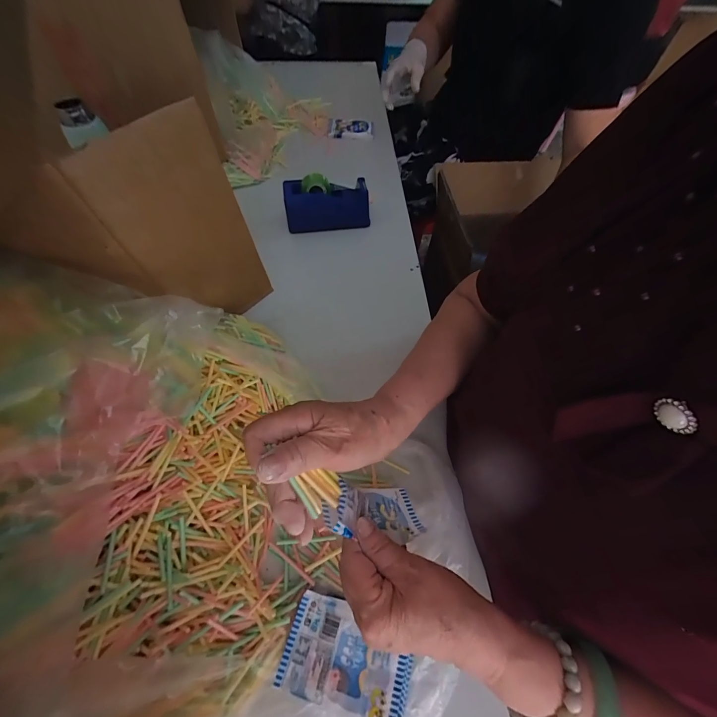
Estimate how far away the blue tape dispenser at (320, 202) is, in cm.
57.5
